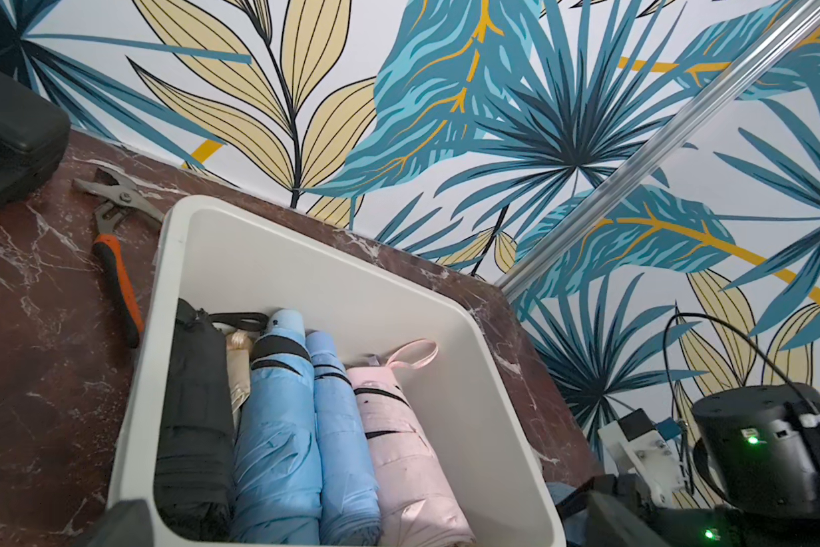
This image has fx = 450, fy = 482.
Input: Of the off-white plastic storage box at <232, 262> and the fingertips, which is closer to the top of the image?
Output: The off-white plastic storage box at <232, 262> is closer to the top edge than the fingertips.
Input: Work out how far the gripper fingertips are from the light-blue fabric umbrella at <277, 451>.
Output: Roughly 20.4 centimeters.
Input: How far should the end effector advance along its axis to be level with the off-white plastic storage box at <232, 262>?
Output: 23.8 centimeters or so.
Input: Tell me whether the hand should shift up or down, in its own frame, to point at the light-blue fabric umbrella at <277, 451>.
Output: Shift down.
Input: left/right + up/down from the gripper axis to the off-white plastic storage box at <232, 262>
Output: Move 9.7 centimeters left and 6.4 centimeters down.
